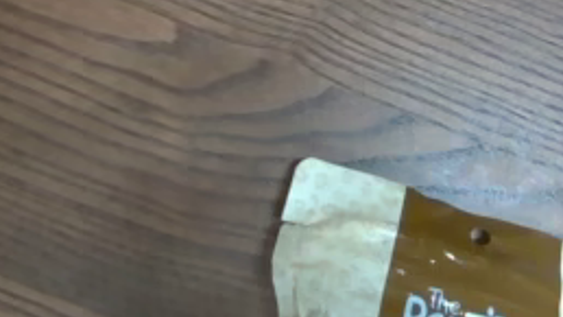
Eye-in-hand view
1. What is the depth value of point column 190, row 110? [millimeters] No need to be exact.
292
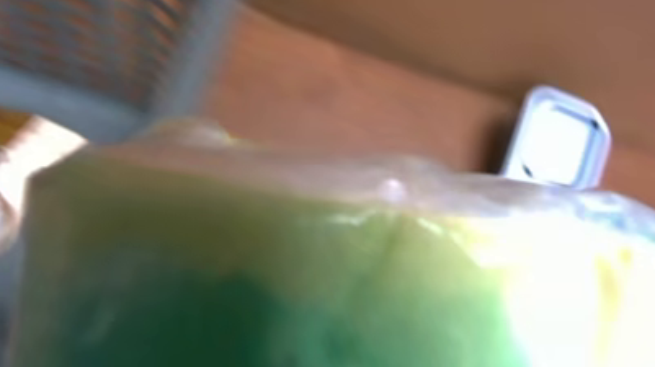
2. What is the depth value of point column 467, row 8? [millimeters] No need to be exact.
508
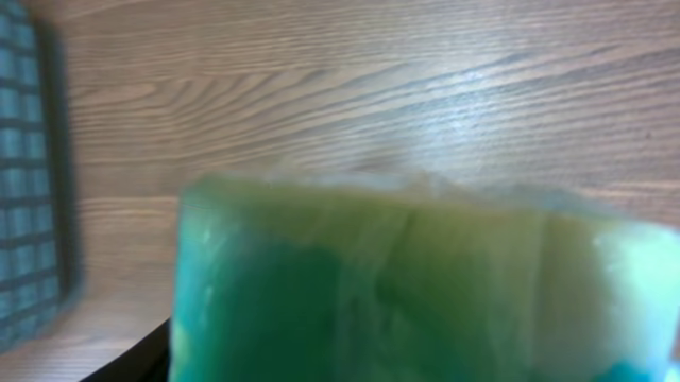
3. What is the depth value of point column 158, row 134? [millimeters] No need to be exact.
370
